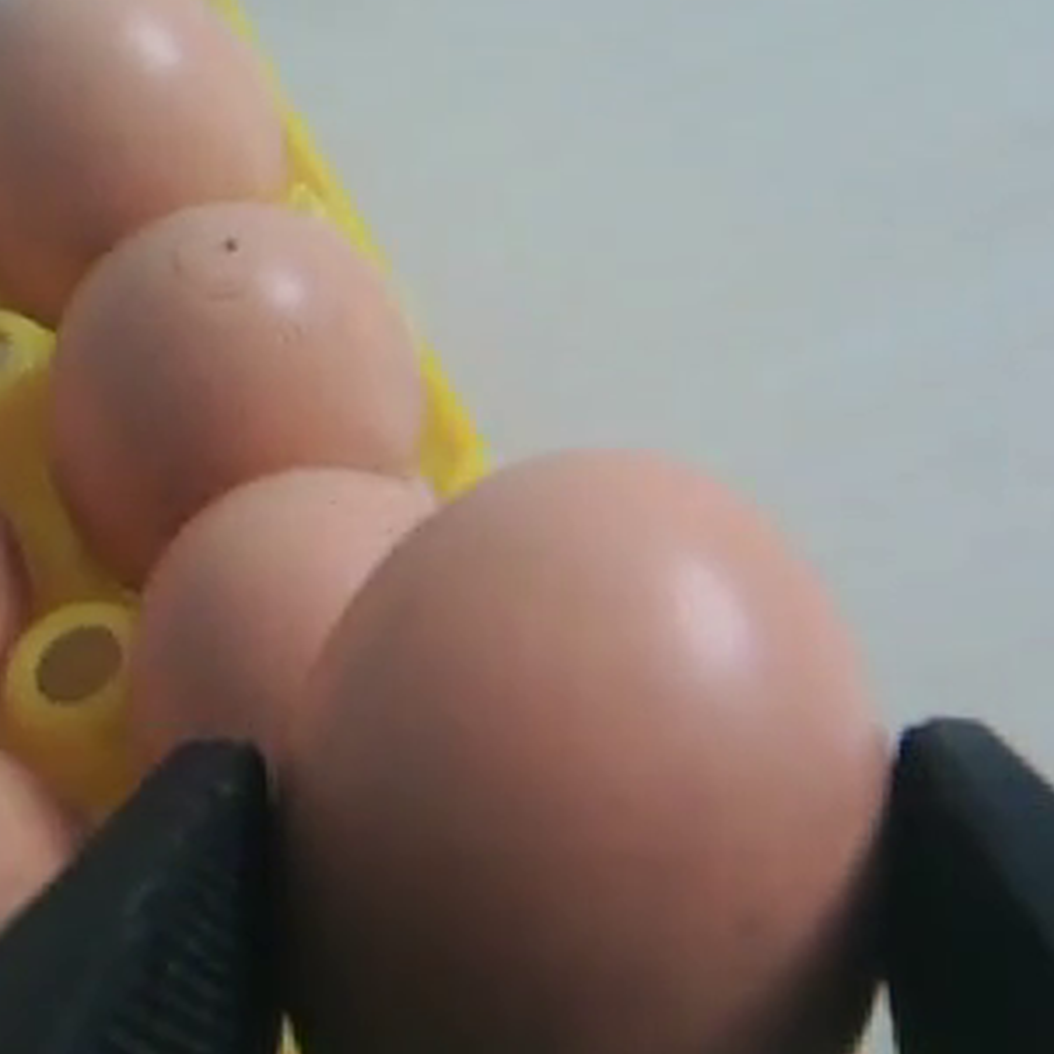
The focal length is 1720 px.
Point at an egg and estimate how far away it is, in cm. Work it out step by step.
Location: (569, 1013)
Opposite edges: (288, 867), (873, 846)
Apparent size = √((873 - 288)² + (867 - 846)²) = 585 px
Physical size ≈ 3.6 cm
Distance from the camera = focal length · physical size / apparent size = 1720 · 3.6 / 585 = 10.6 cm
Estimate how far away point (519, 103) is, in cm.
29.3
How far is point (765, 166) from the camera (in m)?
0.28
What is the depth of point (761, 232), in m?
0.27
